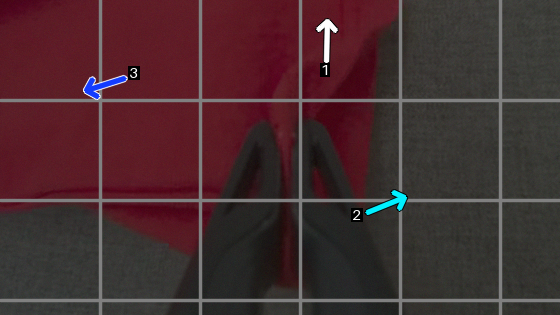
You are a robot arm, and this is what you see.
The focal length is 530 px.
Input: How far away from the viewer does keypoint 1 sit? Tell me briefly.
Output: 14.7 cm, roughly.
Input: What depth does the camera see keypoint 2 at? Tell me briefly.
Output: 12.8 cm.
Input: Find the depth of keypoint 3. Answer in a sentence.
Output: I'd estimate 15.8 cm.
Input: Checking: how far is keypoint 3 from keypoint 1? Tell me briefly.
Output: Approximately 7.4 cm.
